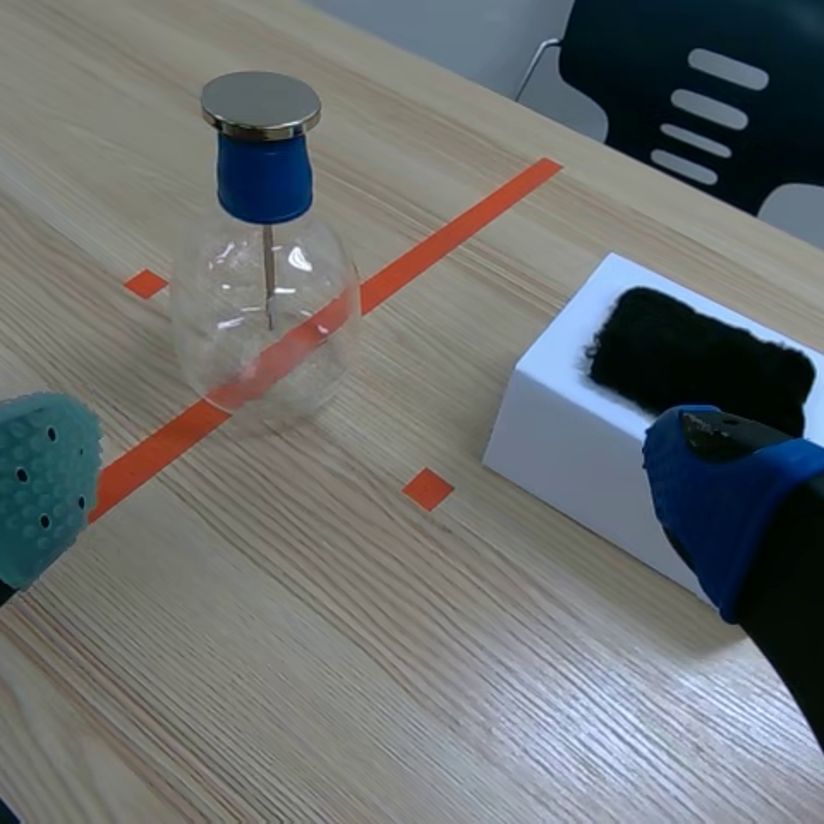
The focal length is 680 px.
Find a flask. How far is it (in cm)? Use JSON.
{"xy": [263, 287], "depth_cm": 29.3}
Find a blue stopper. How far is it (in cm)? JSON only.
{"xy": [263, 175], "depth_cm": 26.7}
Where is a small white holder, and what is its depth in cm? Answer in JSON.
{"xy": [565, 436], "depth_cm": 30.2}
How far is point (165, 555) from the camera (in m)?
0.301
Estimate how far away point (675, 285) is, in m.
0.342
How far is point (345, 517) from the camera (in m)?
0.325
